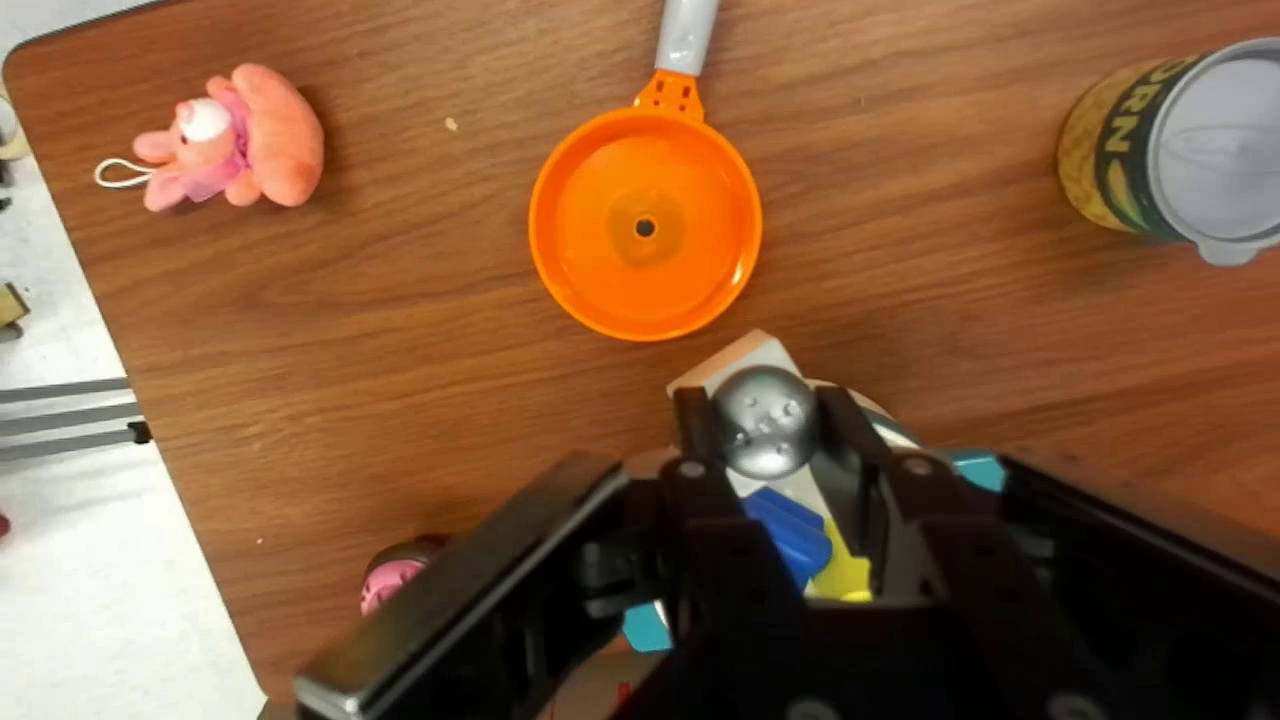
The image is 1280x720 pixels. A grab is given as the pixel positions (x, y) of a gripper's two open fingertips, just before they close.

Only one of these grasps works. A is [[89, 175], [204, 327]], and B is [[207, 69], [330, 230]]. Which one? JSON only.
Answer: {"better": "B", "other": "misses"}

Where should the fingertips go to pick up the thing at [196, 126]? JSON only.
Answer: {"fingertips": [[213, 51], [246, 228]]}

